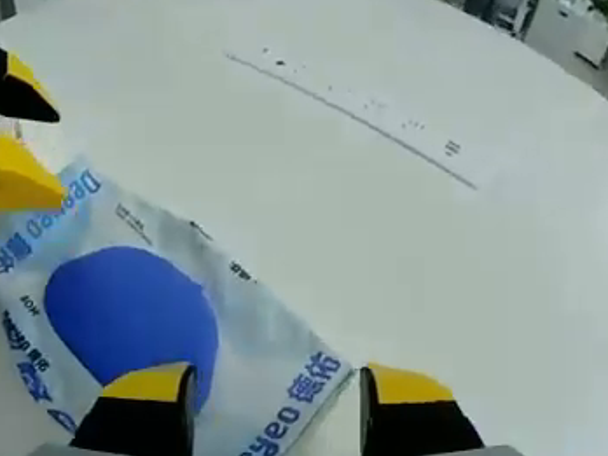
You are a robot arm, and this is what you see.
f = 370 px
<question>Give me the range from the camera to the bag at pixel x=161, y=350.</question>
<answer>16.3 cm</answer>
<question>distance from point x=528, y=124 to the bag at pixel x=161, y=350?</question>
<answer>45.5 cm</answer>
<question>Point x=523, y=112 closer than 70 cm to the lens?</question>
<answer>Yes</answer>
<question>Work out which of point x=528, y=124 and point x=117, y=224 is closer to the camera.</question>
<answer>Point x=117, y=224</answer>
